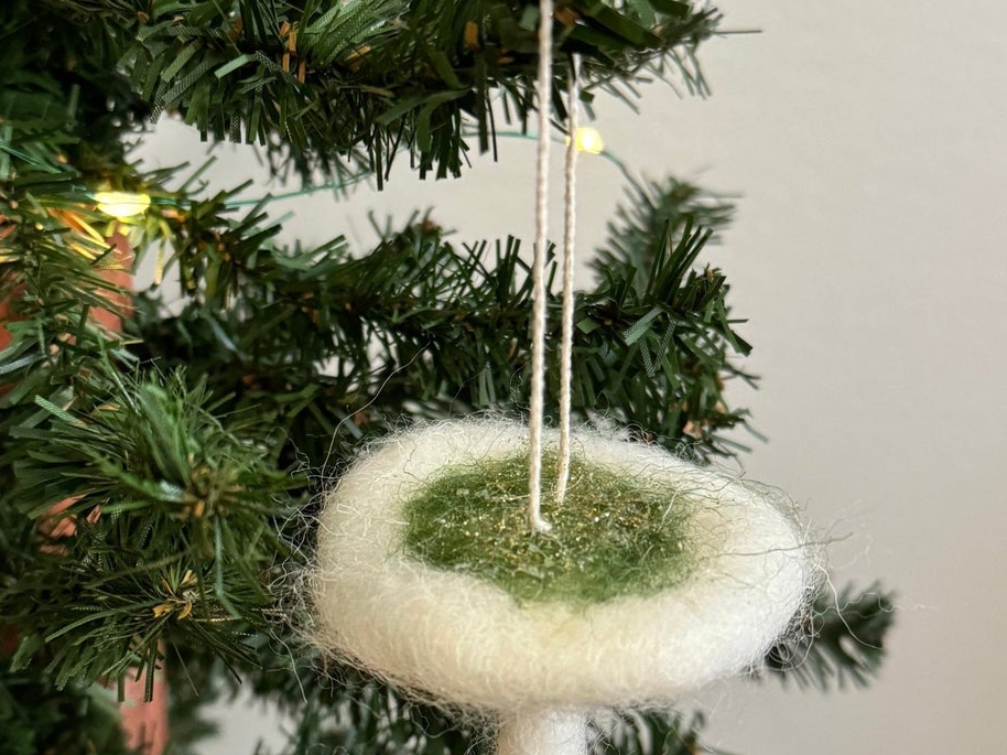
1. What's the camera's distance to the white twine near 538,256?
Around 12.4 inches
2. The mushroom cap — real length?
Around 2.7 inches
